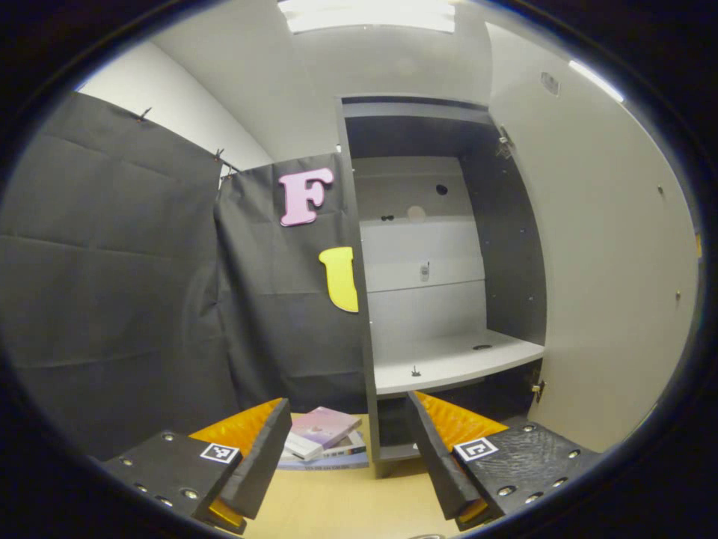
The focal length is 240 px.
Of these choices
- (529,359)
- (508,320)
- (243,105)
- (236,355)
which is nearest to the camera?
(529,359)

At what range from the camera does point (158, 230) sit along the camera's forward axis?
0.723 m

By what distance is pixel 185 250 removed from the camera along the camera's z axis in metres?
0.883

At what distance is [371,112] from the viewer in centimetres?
45.9

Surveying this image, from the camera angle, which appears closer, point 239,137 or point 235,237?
point 235,237

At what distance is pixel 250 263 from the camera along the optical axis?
1.084 metres

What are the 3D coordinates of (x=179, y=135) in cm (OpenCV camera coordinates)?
(-91.9, -81.8, 78.9)

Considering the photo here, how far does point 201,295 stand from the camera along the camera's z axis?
922 millimetres

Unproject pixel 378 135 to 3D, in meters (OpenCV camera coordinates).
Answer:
(0.063, -0.425, 0.571)

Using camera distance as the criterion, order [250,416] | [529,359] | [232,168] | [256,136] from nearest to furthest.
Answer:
1. [250,416]
2. [529,359]
3. [232,168]
4. [256,136]

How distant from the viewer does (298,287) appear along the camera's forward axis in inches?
42.01

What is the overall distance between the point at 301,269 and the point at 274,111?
229.1 centimetres

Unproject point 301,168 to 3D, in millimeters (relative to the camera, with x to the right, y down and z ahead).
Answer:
(-319, -657, 1220)

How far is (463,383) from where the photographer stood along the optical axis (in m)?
0.664

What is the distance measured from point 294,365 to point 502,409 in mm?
872

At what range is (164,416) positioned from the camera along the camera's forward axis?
0.506 metres

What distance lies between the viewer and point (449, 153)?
0.710 meters

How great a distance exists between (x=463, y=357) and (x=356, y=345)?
603mm

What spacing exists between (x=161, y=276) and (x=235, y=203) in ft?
2.099

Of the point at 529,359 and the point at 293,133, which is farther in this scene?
the point at 293,133

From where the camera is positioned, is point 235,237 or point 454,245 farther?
point 235,237

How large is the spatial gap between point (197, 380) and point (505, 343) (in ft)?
3.767

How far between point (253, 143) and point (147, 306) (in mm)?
2603
